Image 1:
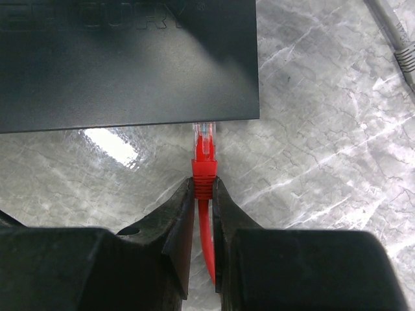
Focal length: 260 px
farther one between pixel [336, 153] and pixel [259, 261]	Pixel [336, 153].
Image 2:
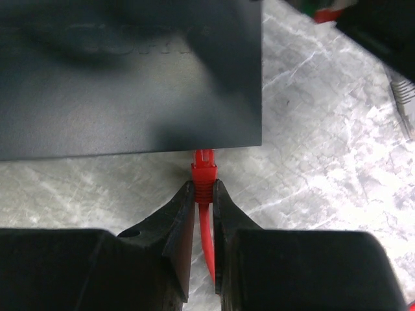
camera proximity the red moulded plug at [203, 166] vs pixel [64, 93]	Pixel [64, 93].
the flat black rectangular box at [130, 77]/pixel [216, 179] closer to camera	The flat black rectangular box at [130, 77].
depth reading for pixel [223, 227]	8 cm.
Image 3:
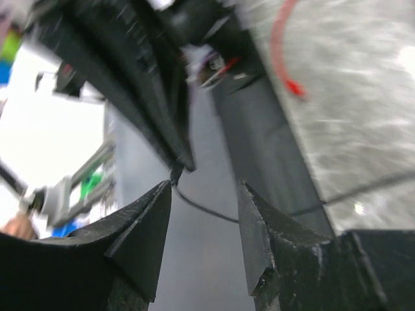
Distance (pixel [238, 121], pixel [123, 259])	39 cm.
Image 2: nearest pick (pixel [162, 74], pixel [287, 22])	Pixel [162, 74].
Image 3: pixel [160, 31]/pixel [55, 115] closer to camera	Pixel [160, 31].
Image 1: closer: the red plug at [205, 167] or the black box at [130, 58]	The black box.
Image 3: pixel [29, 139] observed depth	205 cm.
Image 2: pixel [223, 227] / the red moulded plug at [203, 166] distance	7 cm.
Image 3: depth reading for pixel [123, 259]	7 cm.
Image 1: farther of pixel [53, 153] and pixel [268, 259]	Pixel [53, 153].
